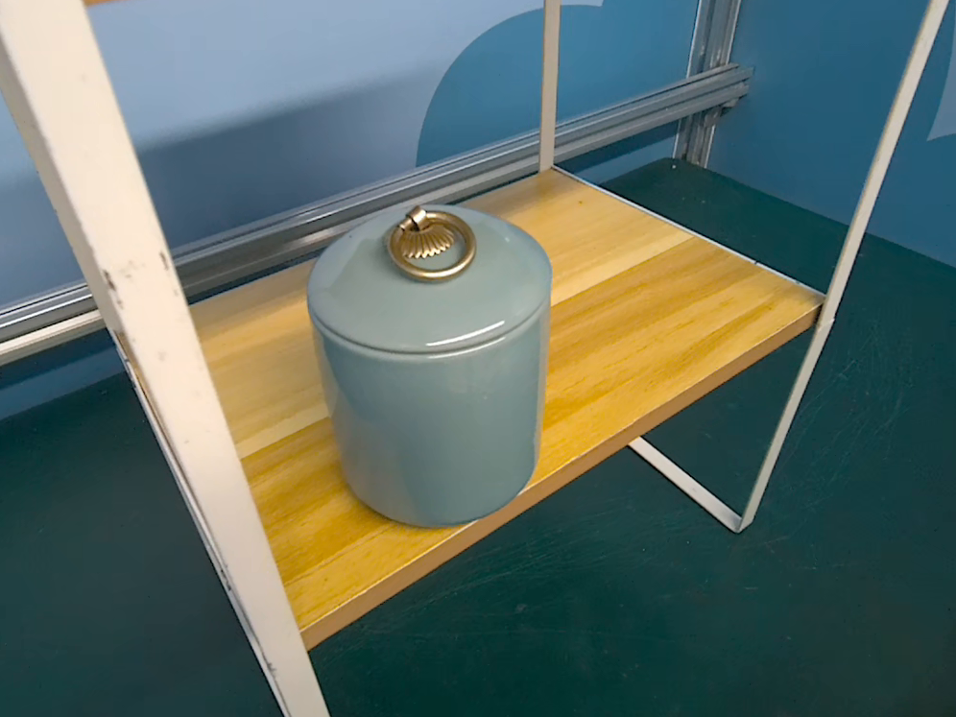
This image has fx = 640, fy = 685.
* **the lid at (384,309) estimated length:** 7.0 cm.
* **estimated width of the lid at (384,309):** 4.2 cm.
* **distance from camera to the grey-blue tea canister:** 17.4 cm.
* **the grey-blue tea canister measured width:** 6.6 cm.
* **the grey-blue tea canister max extent:** 9.3 cm.
* **depth reading for the lid at (384,309):** 17.4 cm.
* **est. distance the lid at (384,309) to the grey-blue tea canister at (435,285):** 1.5 cm.
